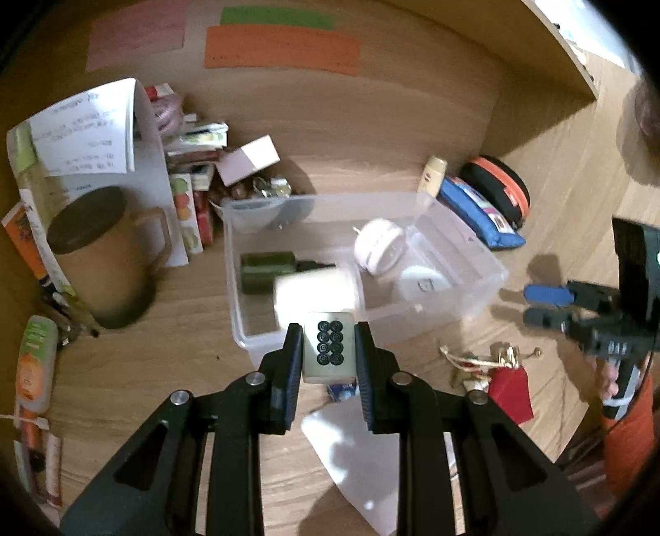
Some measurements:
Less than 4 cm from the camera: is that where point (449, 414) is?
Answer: No.
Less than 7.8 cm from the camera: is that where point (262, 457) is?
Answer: No.
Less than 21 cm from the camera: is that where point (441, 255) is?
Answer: No.
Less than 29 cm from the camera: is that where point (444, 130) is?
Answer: No.
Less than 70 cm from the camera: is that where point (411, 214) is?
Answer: Yes.
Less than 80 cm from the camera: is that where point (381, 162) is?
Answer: Yes.
